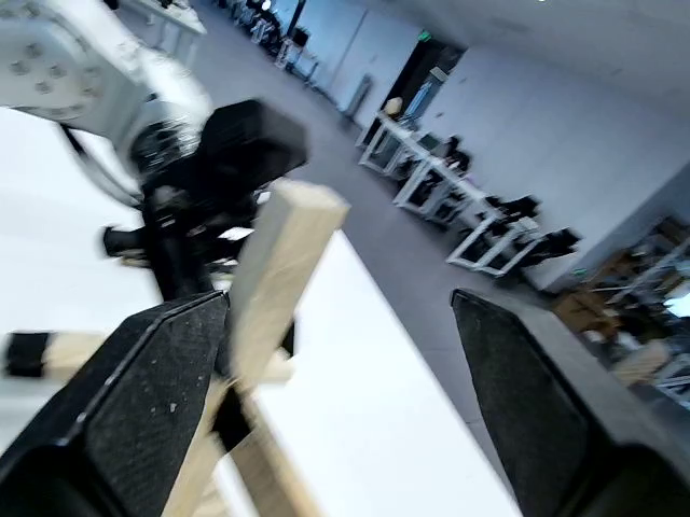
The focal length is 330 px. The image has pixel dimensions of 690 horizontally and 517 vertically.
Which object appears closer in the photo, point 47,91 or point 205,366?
point 205,366

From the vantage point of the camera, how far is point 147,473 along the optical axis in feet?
0.20

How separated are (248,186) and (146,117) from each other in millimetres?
91

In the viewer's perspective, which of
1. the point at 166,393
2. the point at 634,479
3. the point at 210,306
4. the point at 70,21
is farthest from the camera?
the point at 70,21

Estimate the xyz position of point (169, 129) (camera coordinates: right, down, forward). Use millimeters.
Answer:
(-106, -93, 204)

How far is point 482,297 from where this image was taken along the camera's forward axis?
8.5 cm

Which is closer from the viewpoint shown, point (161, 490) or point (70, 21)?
point (161, 490)

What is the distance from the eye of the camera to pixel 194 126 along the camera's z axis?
0.21 m

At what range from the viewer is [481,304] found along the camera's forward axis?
82 millimetres

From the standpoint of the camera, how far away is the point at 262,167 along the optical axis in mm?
173

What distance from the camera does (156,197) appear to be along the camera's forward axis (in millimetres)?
182

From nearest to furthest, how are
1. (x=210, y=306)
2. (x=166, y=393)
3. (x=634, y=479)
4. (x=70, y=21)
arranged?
(x=634, y=479), (x=166, y=393), (x=210, y=306), (x=70, y=21)

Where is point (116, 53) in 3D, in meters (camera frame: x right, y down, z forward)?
(-0.135, -0.137, 0.197)

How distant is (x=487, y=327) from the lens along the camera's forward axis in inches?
3.06

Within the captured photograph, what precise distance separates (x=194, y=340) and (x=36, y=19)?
216 millimetres

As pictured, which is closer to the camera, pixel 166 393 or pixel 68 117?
pixel 166 393

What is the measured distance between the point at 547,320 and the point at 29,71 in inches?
10.73

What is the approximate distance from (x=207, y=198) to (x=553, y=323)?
17.3 centimetres

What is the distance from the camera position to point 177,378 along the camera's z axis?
7.3 cm

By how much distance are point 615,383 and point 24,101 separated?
11.53 inches

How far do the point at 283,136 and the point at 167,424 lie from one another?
0.14 m

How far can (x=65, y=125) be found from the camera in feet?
0.69

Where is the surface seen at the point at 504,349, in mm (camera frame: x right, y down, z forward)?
(35, 15, 70)
